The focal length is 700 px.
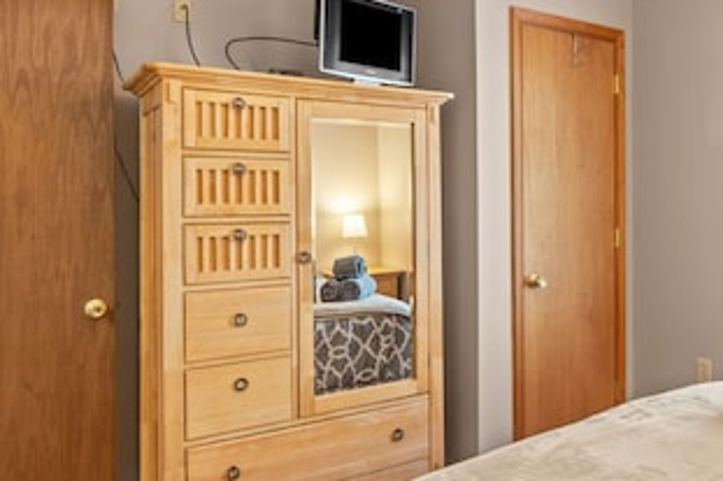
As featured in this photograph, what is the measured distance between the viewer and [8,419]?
2.60m

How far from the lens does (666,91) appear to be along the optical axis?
312cm

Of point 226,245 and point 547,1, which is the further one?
point 547,1

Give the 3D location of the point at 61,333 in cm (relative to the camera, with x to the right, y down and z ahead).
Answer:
(-100, 31, 265)

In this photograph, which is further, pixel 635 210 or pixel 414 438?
pixel 635 210

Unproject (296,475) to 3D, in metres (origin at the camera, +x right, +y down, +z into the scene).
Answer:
(-0.21, 0.81, 2.58)

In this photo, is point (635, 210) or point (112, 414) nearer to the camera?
point (112, 414)

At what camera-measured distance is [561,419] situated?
318 centimetres

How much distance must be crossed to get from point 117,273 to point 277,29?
1233 mm

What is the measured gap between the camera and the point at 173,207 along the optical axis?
2.36 m

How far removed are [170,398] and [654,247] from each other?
2.23 meters

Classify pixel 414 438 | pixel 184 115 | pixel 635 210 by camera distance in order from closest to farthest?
pixel 184 115 → pixel 414 438 → pixel 635 210

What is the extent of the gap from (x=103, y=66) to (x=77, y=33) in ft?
0.44

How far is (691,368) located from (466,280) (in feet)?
3.80

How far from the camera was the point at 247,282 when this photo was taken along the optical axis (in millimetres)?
2482

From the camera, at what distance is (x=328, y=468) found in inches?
104

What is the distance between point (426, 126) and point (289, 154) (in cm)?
58

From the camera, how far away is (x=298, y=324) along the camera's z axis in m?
2.57

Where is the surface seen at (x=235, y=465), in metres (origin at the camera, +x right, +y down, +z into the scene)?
(-0.39, 0.74, 2.48)

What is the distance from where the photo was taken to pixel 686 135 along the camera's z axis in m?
3.04

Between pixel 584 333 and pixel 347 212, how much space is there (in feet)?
4.44

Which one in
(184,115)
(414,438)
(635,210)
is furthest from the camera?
(635,210)

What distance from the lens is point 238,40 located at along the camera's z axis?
311 centimetres
